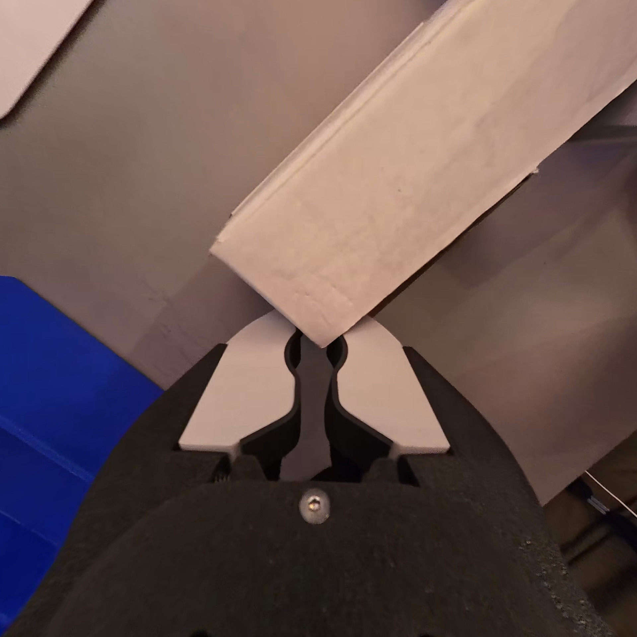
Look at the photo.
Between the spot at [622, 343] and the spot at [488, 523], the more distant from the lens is the spot at [622, 343].
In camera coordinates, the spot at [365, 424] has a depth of 0.068 m.
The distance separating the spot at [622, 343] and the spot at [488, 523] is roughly 0.308 m.
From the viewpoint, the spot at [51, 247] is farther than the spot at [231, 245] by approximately 0.130 m.
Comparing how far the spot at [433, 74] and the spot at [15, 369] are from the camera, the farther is the spot at [15, 369].
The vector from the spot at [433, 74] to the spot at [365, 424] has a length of 0.091 m.
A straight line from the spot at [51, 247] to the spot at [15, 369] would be 0.108 m long.
